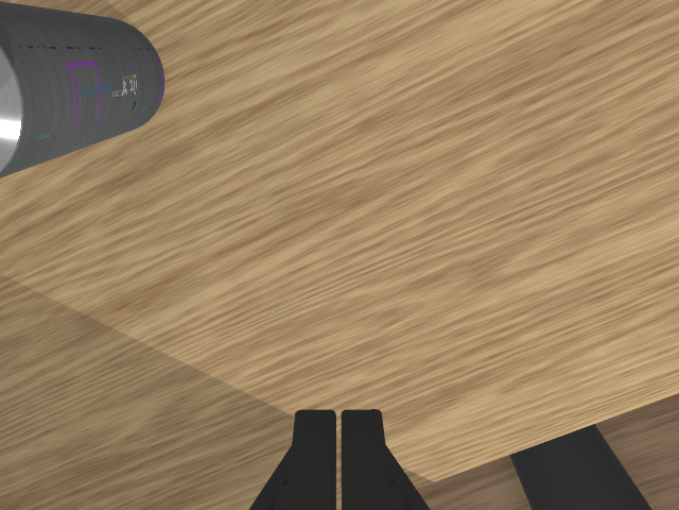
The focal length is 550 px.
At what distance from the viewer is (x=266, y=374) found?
32.8 cm

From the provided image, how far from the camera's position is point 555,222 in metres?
0.293

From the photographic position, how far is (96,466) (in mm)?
353

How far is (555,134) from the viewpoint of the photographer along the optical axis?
0.277 metres

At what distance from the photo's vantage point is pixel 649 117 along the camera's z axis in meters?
0.274

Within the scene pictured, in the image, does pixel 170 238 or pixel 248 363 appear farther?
pixel 248 363

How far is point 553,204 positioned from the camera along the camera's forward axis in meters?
0.290

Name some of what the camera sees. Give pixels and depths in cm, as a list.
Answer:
- can (70, 83): 17.5 cm

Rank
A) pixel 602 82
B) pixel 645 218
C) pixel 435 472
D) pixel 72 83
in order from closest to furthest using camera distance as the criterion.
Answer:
pixel 72 83 < pixel 602 82 < pixel 645 218 < pixel 435 472

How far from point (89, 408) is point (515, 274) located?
267mm

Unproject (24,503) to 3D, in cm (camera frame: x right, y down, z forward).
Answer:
(-20.9, 16.5, 36.4)

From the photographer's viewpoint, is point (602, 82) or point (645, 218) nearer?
point (602, 82)

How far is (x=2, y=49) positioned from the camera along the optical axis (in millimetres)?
144

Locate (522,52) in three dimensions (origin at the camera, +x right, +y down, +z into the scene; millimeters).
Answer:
(88, -97, 264)

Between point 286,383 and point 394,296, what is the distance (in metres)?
0.085

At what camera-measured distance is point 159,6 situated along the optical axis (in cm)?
25.9

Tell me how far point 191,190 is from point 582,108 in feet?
0.669

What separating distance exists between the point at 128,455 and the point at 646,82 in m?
0.364
